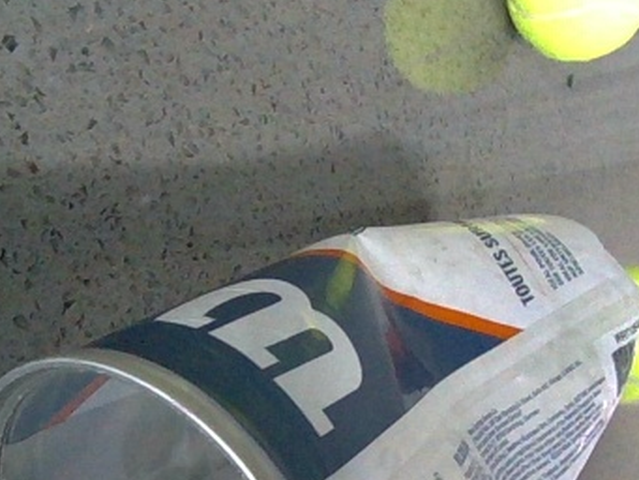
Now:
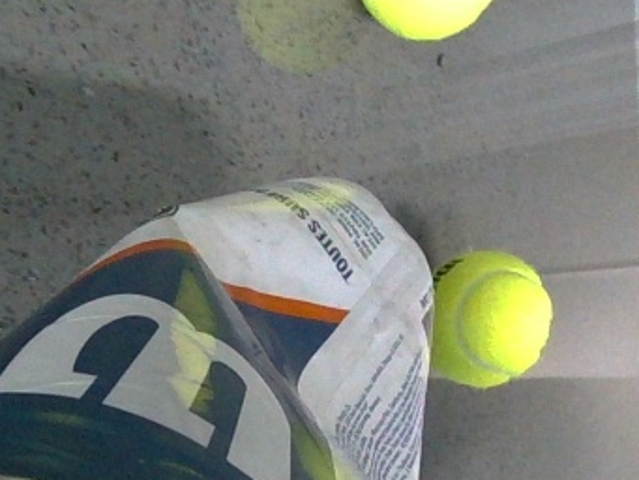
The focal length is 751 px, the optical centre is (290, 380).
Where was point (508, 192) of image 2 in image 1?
[622, 211]
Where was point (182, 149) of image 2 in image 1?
[380, 162]
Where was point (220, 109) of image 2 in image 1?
[407, 125]
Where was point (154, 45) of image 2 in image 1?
[361, 64]
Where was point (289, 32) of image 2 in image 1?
[457, 53]
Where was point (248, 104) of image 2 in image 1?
[427, 120]
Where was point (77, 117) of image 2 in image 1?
[306, 130]
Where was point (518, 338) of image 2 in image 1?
out of view
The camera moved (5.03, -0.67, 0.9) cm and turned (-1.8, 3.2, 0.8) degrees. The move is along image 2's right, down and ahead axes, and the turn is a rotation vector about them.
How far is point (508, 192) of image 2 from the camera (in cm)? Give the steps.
Match in image 1: (622, 211)
Lens distortion: small
With the camera's turn undone = (622, 211) rotated by (1.8, -3.2, -0.8) degrees = (573, 186)
Shift in x = 573 - 508 = 65 px
Pixels from centre = 573 - 290 = 283 px
Depth = (focal length × move right - pixels from centre × move ahead) / shift = (751 × 5.03 - 283 × 0.9) / 65 = (3777.53 - 254.7) / 65 = 3522.83 / 65 = 54.2 cm
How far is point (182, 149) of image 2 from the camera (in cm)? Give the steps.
Match in image 1: (380, 162)
Lens distortion: small
With the camera's turn undone = (380, 162) rotated by (1.8, -3.2, -0.8) degrees = (335, 136)
Shift in x = 335 - 182 = 153 px
Pixels from centre = 335 - 290 = 45 px
Depth = (focal length × move right - pixels from centre × move ahead) / shift = (751 × 5.03 - 45 × 0.9) / 153 = (3777.53 - 40.5) / 153 = 3737.03 / 153 = 24.4 cm
